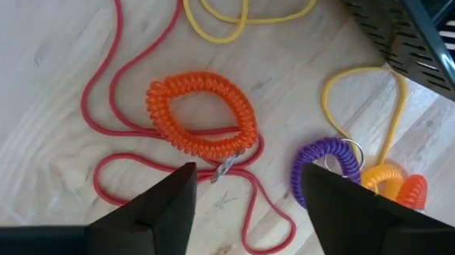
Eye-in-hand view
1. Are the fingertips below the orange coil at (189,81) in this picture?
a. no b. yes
b
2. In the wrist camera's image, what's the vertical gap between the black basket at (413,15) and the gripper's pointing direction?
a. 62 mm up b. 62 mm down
a
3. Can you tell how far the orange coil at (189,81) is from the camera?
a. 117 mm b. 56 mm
a
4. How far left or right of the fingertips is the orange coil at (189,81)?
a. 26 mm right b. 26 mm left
b
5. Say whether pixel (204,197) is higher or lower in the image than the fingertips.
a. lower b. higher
a
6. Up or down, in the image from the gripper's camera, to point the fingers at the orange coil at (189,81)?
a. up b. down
a
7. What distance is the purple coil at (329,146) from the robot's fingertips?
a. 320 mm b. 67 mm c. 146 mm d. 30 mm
b
